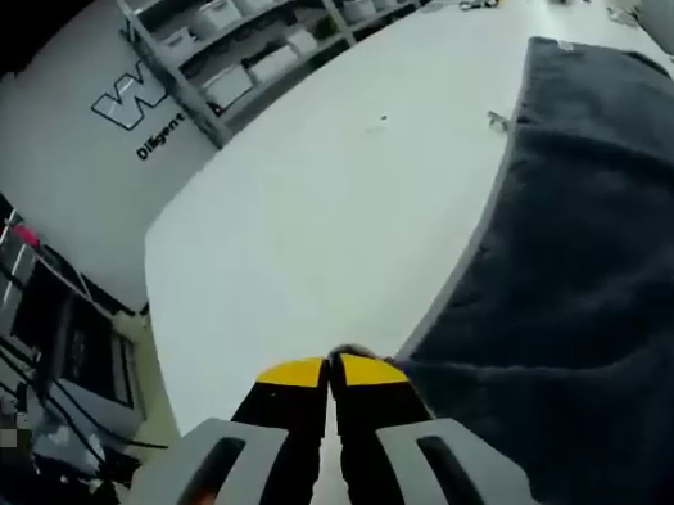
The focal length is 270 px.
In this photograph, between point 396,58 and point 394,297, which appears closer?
point 394,297

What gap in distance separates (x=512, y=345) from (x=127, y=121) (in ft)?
8.342

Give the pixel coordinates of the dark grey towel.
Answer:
(592, 262)

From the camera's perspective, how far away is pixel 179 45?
1257 millimetres

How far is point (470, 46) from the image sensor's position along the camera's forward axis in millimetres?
424

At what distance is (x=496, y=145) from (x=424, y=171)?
0.088m

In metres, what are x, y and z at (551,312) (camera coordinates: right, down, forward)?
(0.140, 0.042, 0.134)

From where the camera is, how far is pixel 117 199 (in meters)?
1.679

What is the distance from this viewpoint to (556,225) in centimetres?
16.1

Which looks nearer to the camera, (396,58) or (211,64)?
(396,58)

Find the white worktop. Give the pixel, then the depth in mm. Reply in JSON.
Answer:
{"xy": [334, 185], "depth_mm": 334}

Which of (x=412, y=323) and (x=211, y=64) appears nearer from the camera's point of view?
(x=412, y=323)

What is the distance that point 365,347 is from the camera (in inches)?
7.60

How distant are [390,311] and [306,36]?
2638mm

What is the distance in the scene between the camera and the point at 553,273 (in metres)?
0.146

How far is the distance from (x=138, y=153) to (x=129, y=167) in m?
0.140

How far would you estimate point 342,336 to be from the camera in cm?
20.9

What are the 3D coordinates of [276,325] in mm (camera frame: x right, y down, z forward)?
(-56, 69, 246)

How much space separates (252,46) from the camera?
1930 millimetres
